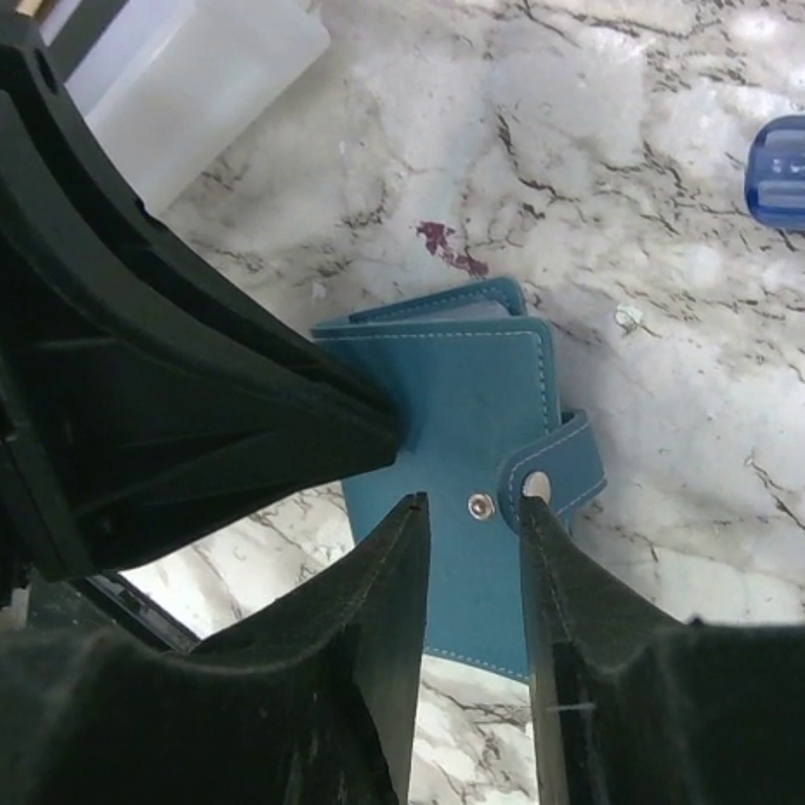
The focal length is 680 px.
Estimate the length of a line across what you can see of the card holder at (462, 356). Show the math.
True span ≈ 11.4 cm
Edge pixels: (426, 297), (523, 679)
Span in the image = √((523 − 426)² + (679 − 297)²) = 394 px
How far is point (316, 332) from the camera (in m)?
0.201
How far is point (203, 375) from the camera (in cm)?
13.9
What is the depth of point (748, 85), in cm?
15.4
